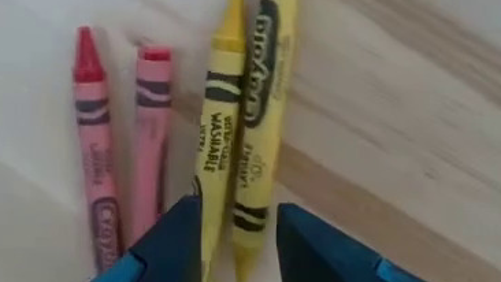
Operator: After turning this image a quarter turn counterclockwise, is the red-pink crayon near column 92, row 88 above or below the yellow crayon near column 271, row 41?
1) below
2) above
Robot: 1)
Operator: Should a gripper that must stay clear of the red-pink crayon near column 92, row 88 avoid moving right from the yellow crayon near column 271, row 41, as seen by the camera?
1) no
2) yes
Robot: 1)
